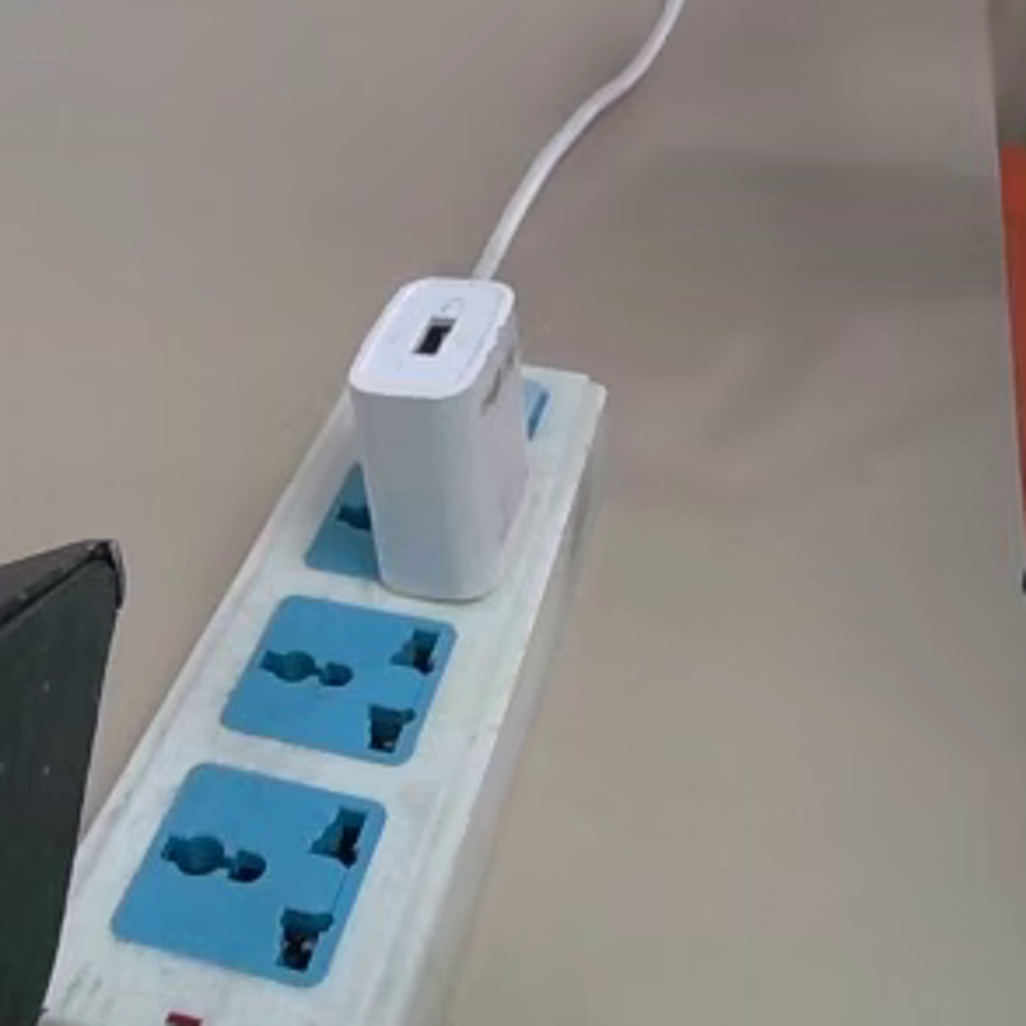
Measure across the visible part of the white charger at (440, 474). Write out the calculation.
Actual size ≈ 5.9 cm
Opposite edges: (431, 278), (447, 599)
Size in the image = √((447 - 431)² + (599 - 278)²) = 321 px
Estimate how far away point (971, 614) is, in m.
0.292
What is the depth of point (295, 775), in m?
0.222
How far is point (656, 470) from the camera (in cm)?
32.9
